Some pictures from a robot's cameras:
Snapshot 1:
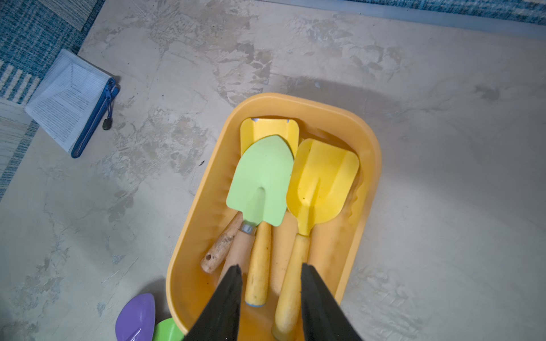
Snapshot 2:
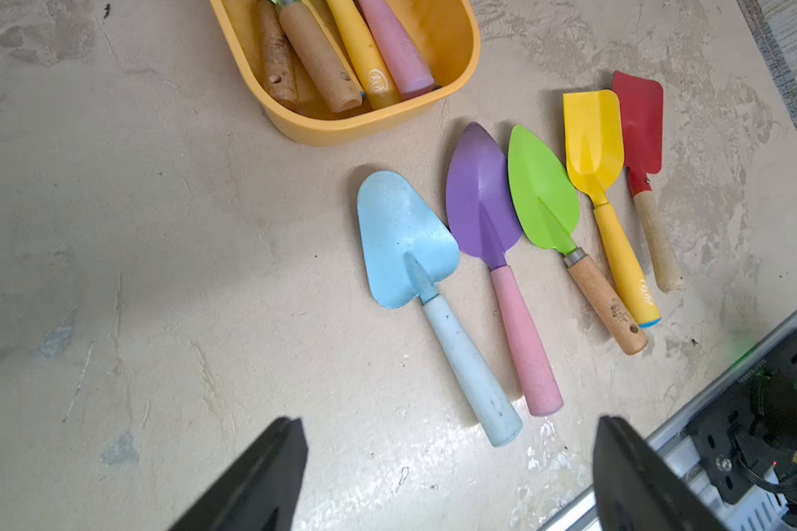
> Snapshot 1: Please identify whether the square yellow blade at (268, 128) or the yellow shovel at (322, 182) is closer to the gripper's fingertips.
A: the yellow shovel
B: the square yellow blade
A: the yellow shovel
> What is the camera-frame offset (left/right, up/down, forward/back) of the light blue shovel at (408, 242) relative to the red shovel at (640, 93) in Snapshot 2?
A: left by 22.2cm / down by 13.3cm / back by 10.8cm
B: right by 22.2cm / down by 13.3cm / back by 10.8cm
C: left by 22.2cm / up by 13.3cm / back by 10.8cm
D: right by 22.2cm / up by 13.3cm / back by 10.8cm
A: left by 22.2cm / down by 13.3cm / back by 10.8cm
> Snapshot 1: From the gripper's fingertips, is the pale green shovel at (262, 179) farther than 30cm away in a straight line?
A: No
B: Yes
A: No
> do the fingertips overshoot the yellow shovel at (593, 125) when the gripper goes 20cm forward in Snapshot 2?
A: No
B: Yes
A: No
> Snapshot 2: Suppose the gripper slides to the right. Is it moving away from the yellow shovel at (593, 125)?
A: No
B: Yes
A: No
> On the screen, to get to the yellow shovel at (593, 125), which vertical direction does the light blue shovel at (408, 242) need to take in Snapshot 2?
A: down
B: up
B: up
